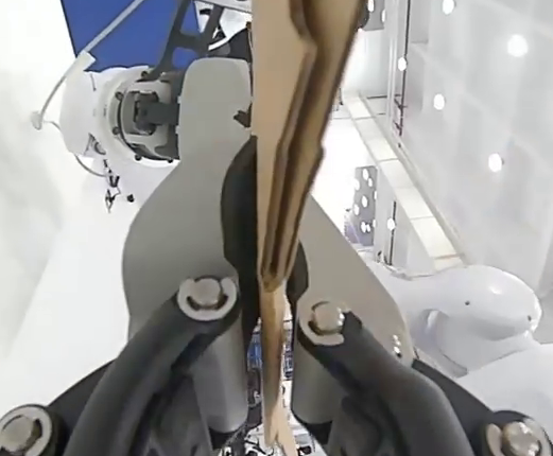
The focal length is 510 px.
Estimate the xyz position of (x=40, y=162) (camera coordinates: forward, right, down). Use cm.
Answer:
(50.5, -24.0, -6.6)

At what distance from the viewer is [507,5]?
235.28 inches

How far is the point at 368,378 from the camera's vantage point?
0.08 meters

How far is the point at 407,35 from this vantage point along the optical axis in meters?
7.64

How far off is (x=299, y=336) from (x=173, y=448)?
0.03 metres

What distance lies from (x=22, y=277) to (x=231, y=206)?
40.7 cm

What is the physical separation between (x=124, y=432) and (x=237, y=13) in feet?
1.10

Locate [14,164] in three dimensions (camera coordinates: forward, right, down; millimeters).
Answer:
(445, -236, -56)

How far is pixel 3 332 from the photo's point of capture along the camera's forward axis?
1.329ft

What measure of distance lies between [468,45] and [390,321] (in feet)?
24.75

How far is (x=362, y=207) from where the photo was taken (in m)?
7.92

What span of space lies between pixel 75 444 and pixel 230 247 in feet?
0.15

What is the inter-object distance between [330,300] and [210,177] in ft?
0.13

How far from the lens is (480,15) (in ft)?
21.05

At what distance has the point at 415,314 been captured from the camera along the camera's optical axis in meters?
0.62

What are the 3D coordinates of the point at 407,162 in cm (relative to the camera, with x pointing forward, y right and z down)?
(813.7, 209.3, -104.6)

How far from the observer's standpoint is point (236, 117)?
0.24 metres

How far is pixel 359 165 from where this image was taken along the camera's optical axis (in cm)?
790.1
